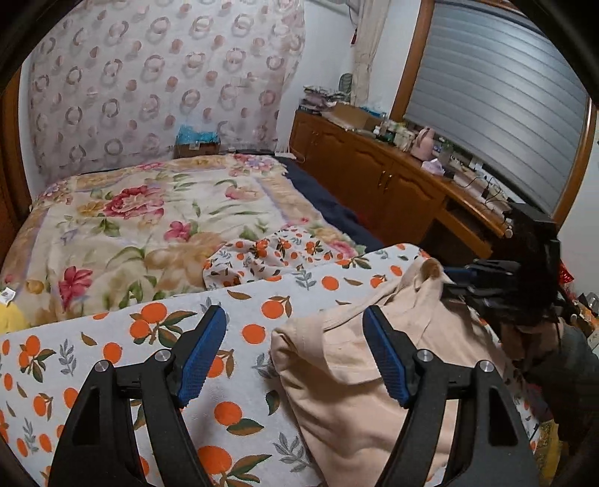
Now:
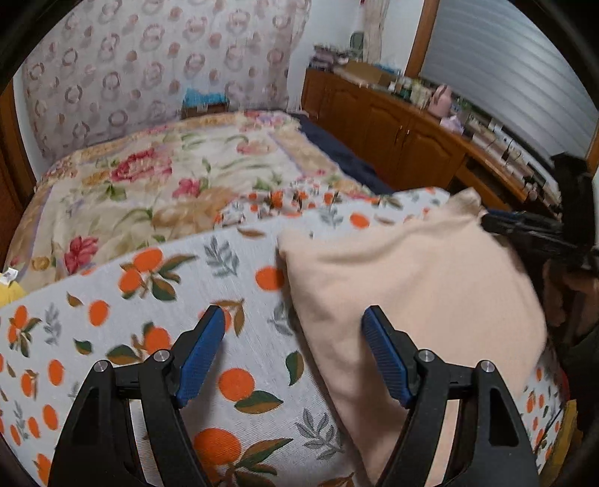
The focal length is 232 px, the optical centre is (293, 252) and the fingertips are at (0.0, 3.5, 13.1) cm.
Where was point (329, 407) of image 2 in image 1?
[299, 432]
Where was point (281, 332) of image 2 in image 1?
[262, 375]
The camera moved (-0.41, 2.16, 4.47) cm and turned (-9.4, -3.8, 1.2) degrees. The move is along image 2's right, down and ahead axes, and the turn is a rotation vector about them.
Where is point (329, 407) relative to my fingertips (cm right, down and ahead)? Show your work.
Same point in image 1: (299, 432)
Lens distortion: too large to triangulate
Depth by eye ≈ 11.7 cm
Right of the camera ≈ 2.1 cm
Down from the camera ≈ 9.4 cm
Offset = (right, down, depth) − fingertips = (2.1, 9.4, 11.7) − (0.0, 3.5, 13.1) = (2.1, 5.9, -1.4) cm
Would the fingertips close on that exact spot? no
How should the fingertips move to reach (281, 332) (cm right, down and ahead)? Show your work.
Same point in image 1: (262, 375)
Lens distortion: too large to triangulate
Depth by eye ≈ 14.2 cm
Right of the camera ≈ -0.8 cm
Down from the camera ≈ 5.1 cm
Offset = (right, down, depth) − fingertips = (-0.8, 5.1, 14.2) − (0.0, 3.5, 13.1) = (-0.8, 1.6, 1.1) cm
Would the fingertips close on that exact spot? no
